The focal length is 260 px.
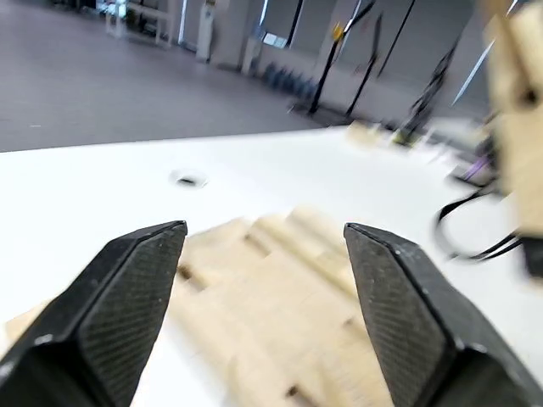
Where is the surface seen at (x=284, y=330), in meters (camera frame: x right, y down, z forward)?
(0.013, 0.109, 0.247)

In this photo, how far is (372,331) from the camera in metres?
0.078

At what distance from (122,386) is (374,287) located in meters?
0.069

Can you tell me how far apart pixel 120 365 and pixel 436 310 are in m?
0.071

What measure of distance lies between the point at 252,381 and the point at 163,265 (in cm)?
16.6

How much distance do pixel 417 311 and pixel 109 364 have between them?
68 millimetres

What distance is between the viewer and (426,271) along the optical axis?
61 mm

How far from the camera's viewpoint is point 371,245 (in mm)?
75

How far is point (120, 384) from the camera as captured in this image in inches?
2.36

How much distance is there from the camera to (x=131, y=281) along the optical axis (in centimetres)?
6.4

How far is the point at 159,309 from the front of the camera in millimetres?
82

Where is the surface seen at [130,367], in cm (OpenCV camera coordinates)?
(-3.5, 3.7, 6.4)

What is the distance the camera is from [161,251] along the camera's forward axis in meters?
0.081

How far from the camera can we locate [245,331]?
0.234 metres

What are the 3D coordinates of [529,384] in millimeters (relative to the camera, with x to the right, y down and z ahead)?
(42, 27, 41)

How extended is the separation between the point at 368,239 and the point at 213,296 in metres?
0.213

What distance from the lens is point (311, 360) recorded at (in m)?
0.230
